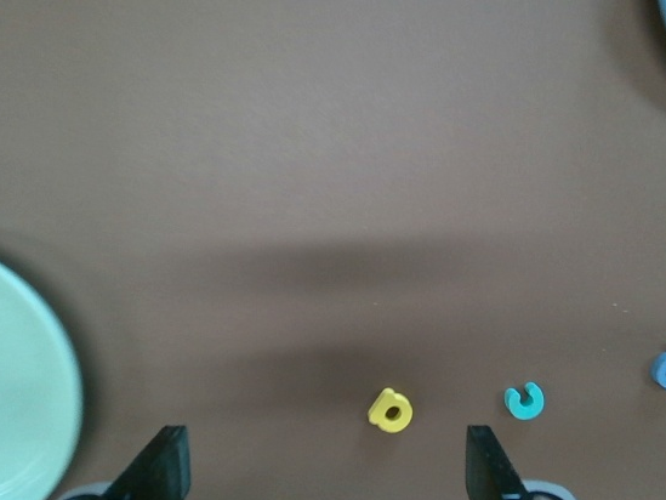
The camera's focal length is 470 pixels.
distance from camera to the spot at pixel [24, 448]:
11.7 inches.
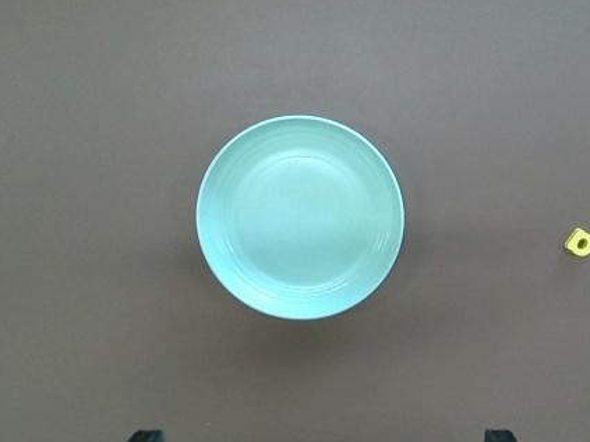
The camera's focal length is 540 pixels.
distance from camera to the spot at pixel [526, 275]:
21.0 inches.
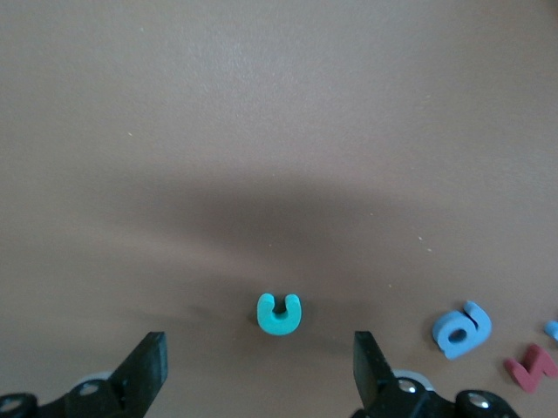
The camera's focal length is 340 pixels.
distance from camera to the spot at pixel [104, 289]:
7.3 inches.
